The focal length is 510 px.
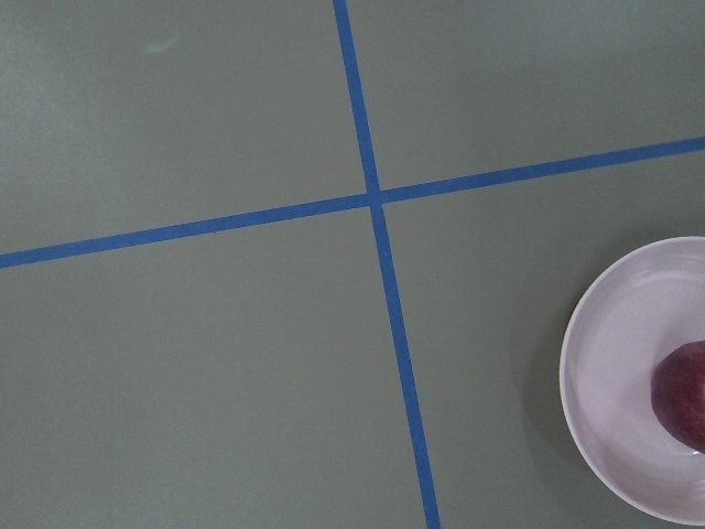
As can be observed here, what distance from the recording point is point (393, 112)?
0.391 m

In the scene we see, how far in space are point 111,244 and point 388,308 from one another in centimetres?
21.1

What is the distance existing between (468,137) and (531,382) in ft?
0.626

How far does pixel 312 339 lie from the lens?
1.240 feet

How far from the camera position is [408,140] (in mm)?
390

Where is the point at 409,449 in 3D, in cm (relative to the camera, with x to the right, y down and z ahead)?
(4.1, 13.3, 37.4)

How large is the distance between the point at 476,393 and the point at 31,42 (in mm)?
431

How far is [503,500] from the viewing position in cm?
37.4

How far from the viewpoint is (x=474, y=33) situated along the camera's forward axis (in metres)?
0.397

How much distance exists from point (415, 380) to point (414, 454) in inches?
2.10

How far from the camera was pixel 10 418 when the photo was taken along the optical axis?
0.370 meters

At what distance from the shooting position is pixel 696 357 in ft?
1.091

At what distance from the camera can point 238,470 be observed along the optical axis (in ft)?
1.216

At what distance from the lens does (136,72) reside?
390 mm

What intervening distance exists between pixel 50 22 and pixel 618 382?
0.508 m

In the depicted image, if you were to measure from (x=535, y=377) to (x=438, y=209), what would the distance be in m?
0.144

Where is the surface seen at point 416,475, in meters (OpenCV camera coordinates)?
(0.047, 0.152, 0.373)

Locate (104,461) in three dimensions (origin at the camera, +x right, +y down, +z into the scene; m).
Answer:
(-0.180, 0.141, 0.369)
